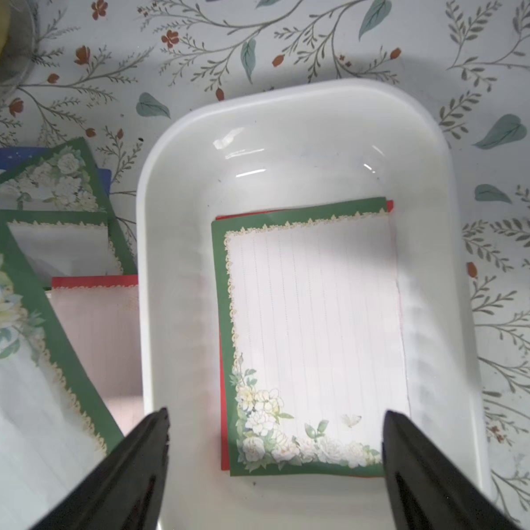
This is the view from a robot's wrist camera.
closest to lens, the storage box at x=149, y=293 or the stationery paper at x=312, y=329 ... The storage box.
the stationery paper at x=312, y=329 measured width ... 0.125 m.
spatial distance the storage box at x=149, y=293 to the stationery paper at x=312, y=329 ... 0.107 m.
